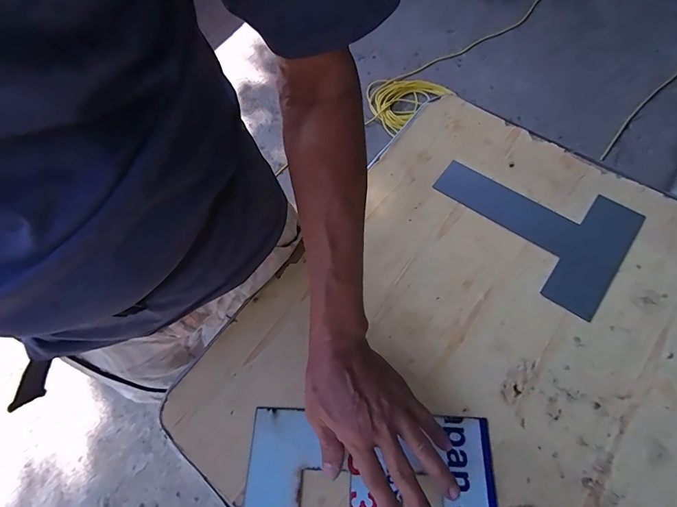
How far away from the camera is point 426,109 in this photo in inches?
24.30

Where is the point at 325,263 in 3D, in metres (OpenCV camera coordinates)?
(-0.012, 0.009, 0.353)

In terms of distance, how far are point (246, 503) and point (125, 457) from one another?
940mm

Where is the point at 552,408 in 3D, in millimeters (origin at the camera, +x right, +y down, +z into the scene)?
(230, 167, 421)

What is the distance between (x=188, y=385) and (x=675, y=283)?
58.5cm

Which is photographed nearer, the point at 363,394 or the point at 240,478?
the point at 363,394

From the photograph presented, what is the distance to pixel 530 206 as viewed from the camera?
21.08 inches

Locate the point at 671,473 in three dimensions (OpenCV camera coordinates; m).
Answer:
(0.329, 0.218, 0.387)

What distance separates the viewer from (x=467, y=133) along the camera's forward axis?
1.954ft

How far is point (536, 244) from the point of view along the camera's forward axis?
50.8cm

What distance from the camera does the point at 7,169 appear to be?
0.214m

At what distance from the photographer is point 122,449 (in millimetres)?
1115

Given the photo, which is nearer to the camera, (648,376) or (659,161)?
(648,376)

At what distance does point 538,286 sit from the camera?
484mm

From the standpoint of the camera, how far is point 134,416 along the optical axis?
1145 millimetres

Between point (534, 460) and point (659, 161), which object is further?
point (659, 161)

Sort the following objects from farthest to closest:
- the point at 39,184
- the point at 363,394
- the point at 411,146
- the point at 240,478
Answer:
the point at 411,146 > the point at 240,478 > the point at 363,394 > the point at 39,184

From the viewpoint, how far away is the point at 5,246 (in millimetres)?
229

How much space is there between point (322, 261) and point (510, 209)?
31.1 cm

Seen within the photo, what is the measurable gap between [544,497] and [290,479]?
25.1 centimetres

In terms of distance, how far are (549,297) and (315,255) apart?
305mm

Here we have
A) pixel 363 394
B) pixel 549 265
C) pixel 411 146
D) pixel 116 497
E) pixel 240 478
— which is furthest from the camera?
pixel 116 497

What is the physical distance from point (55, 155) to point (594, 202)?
0.595 meters
